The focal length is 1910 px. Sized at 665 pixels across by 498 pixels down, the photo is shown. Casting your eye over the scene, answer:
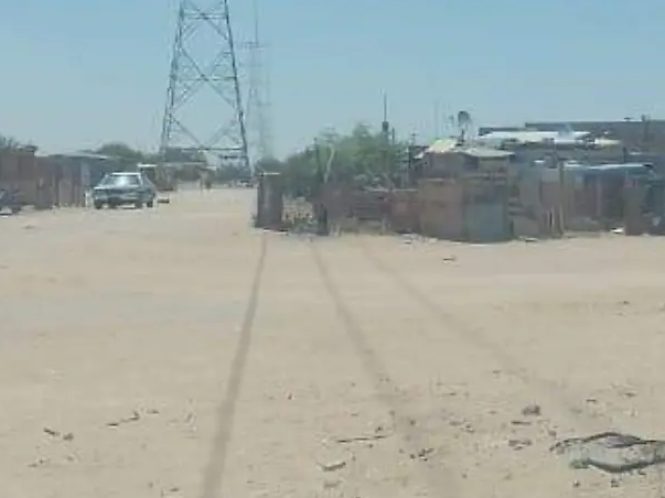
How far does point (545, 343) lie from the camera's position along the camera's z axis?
2072 centimetres

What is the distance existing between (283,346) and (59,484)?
835 cm

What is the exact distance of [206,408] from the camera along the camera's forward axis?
15.8m

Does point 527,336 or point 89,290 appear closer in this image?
point 527,336

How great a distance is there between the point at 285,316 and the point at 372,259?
1696 centimetres

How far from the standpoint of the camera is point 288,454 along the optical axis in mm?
13376

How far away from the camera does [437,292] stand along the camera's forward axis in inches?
1189

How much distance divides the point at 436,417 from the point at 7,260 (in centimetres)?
2508

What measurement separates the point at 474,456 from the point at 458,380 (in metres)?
4.48

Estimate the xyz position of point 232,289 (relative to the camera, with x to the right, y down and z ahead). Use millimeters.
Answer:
(-1624, 657, 31224)

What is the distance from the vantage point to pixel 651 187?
5752 centimetres

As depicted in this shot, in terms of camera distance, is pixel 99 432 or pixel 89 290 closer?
pixel 99 432

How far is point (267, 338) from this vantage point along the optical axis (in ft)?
71.5

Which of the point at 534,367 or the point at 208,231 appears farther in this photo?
the point at 208,231

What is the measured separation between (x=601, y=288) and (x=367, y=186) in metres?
27.8

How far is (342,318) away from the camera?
24.6m

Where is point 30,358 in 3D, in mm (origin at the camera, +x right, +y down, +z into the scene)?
(-3114, 1136, 19970)

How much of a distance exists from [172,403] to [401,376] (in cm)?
247

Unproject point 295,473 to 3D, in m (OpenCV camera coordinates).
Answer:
(-0.24, 1.48, 12.63)

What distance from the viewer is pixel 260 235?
5306 cm

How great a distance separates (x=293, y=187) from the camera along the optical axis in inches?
2521

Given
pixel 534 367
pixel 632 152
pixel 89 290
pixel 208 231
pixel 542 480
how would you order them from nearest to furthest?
1. pixel 542 480
2. pixel 534 367
3. pixel 89 290
4. pixel 208 231
5. pixel 632 152

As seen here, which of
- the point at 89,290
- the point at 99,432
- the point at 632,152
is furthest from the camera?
the point at 632,152
